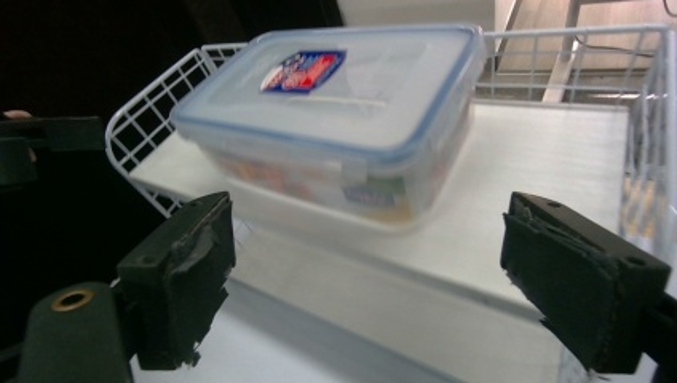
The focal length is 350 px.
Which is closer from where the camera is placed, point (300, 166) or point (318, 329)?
point (300, 166)

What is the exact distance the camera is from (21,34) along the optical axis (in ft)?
3.018

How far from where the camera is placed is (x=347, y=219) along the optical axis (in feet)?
0.741

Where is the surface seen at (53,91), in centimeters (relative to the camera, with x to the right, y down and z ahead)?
(-83.0, -29.0, 100.5)

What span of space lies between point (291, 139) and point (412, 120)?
0.066m

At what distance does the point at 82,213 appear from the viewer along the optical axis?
1098 mm

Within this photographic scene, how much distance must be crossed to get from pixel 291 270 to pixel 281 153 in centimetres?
27.3

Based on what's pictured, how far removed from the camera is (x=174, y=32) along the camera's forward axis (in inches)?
52.69

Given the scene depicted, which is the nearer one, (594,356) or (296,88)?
(594,356)

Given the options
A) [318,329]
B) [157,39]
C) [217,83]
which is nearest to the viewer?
[217,83]

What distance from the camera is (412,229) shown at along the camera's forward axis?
20.7cm

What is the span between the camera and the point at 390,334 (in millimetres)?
354

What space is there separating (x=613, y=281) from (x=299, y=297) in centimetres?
38.1

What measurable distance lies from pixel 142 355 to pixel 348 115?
149mm

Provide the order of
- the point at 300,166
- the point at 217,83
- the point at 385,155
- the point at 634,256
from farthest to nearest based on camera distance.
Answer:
the point at 217,83, the point at 300,166, the point at 385,155, the point at 634,256

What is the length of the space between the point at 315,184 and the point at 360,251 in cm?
5.0

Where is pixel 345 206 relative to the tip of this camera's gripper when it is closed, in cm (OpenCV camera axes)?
(-0.4, 0.3, 11.1)

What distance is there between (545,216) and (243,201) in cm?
22.0

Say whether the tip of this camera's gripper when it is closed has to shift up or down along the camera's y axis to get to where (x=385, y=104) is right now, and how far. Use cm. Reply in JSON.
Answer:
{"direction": "up", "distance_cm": 5.4}

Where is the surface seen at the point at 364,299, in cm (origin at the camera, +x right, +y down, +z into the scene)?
(3.0, 12.1, 38.7)

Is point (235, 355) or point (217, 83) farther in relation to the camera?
point (235, 355)

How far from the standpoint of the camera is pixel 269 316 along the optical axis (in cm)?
42.5

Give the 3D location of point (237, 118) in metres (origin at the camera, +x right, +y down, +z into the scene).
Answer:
(-0.064, -0.046, 0.221)

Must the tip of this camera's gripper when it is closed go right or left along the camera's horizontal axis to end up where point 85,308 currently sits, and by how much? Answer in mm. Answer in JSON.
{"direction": "left", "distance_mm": 53}

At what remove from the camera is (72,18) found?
1.019 m

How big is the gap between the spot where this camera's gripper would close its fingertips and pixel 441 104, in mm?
93

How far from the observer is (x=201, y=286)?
0.079 metres
